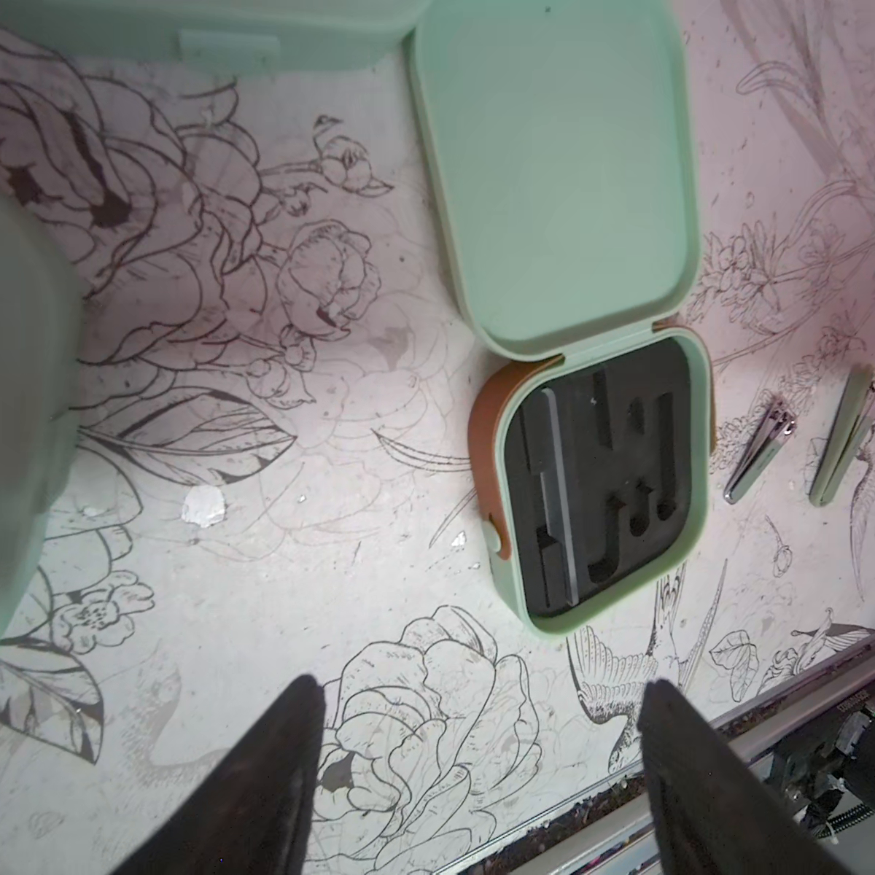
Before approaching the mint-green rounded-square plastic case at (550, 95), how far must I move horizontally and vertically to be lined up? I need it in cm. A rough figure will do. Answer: Right 2 cm, up 11 cm
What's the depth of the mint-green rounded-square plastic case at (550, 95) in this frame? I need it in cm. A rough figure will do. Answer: 16 cm
